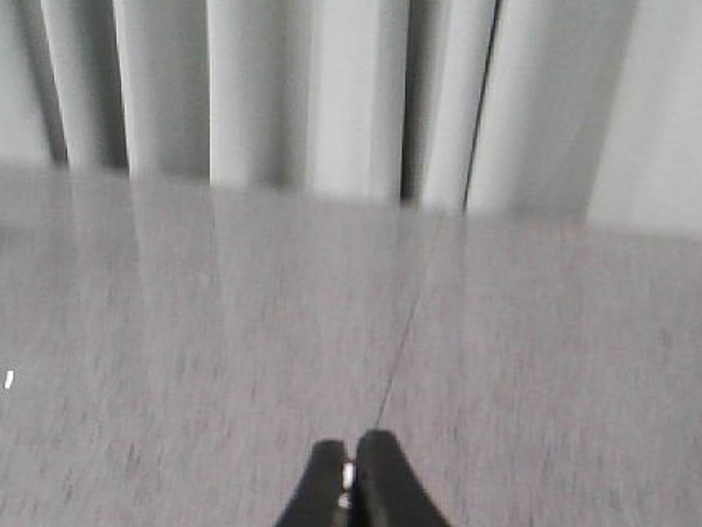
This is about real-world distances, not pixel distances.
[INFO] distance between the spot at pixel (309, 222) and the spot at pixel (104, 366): 26 cm
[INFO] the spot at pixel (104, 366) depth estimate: 48 cm
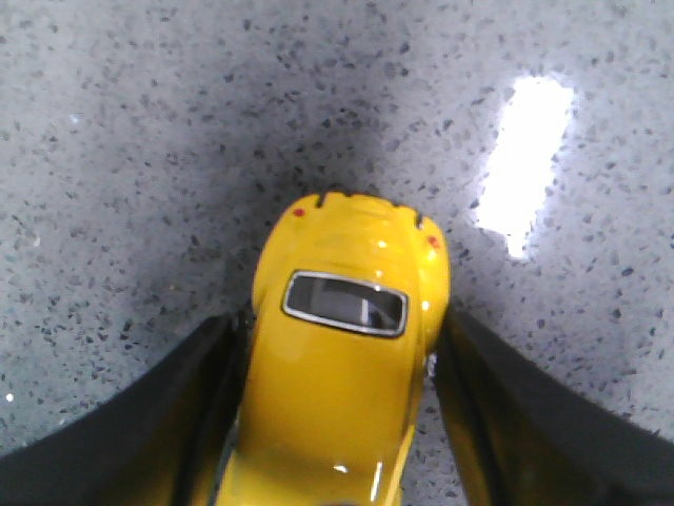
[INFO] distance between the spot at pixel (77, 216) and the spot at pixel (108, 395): 5 cm
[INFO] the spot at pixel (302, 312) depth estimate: 11 cm
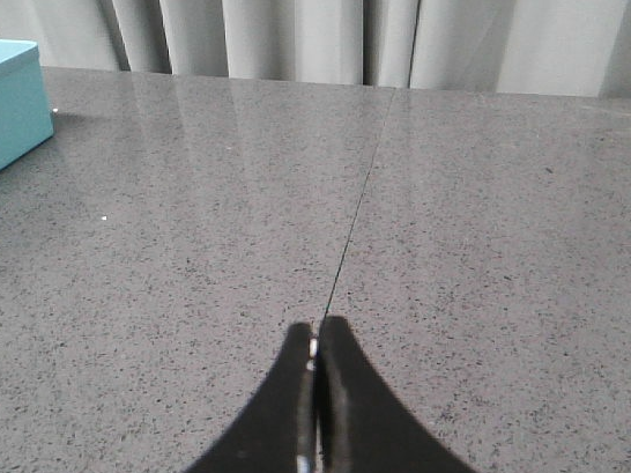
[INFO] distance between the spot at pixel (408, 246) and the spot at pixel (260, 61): 41 cm
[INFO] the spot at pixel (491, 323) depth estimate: 38 cm
